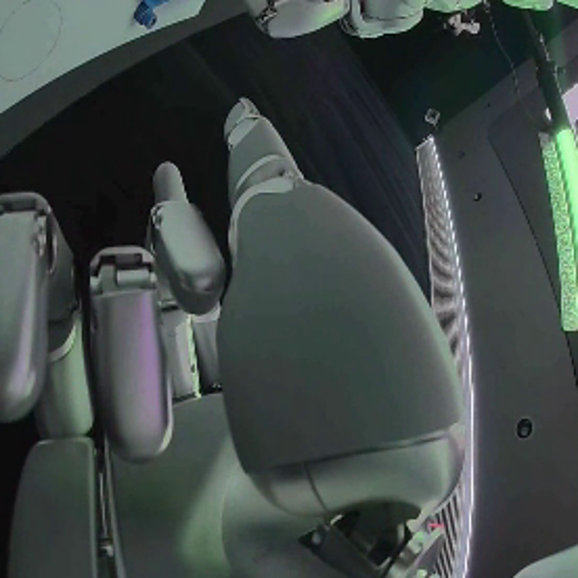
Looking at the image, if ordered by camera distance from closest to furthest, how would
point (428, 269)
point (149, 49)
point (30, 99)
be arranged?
point (30, 99), point (149, 49), point (428, 269)

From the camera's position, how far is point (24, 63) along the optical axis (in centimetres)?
12.2

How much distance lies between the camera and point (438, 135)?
2981 mm

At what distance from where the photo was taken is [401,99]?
109.89 inches

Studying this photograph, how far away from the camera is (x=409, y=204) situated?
2304 mm

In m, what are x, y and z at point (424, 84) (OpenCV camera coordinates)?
(1.612, -1.769, 2.682)

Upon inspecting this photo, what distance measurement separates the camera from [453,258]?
2290 mm

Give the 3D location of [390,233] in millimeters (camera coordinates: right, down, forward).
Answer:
(664, -270, 1770)

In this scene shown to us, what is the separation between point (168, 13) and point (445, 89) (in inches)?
137.63

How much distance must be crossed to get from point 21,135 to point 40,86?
4.7 cm

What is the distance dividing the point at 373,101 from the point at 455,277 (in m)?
1.460

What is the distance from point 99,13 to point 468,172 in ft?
10.466

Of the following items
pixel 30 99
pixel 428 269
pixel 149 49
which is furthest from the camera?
pixel 428 269

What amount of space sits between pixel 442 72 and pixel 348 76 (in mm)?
1526

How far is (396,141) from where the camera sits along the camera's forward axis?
2.593m

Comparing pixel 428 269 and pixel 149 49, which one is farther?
pixel 428 269

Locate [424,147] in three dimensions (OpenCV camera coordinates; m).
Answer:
(1.678, -1.292, 3.048)

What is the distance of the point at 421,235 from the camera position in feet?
7.818

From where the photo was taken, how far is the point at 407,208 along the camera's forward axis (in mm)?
2226

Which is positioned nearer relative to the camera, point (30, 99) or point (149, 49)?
point (30, 99)

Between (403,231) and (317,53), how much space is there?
3.864 ft

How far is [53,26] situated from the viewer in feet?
0.405
